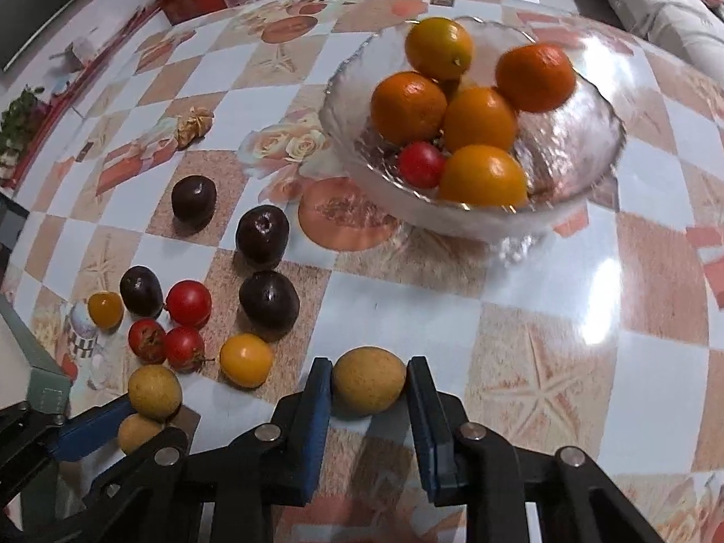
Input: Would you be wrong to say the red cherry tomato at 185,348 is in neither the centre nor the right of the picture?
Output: No.
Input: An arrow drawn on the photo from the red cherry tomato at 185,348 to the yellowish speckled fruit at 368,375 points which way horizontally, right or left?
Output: Right.
